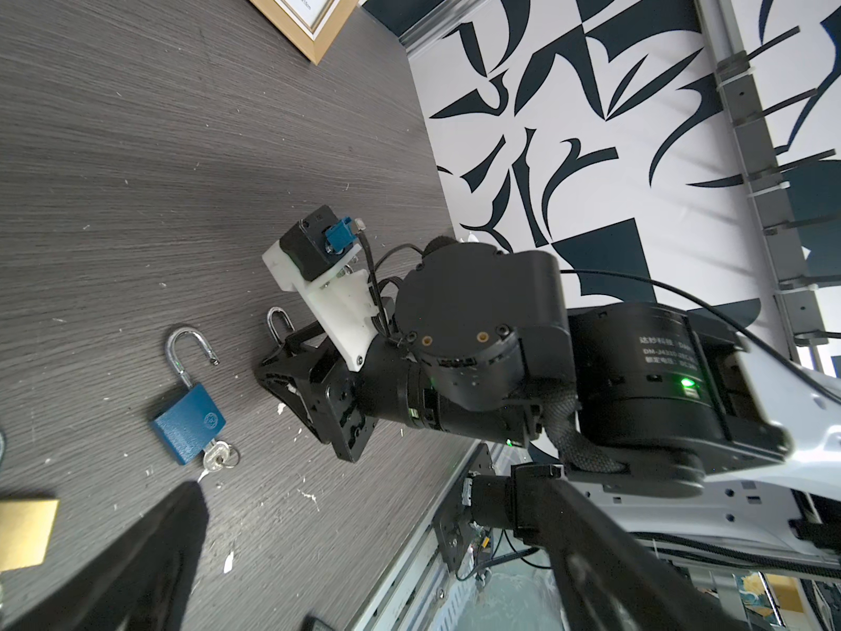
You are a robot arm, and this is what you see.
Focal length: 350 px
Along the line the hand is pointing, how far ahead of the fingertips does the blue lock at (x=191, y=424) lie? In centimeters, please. Approximately 11.3 centimeters
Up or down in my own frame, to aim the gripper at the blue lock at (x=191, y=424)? Down
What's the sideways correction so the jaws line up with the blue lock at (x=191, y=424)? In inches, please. Left 4.5 inches
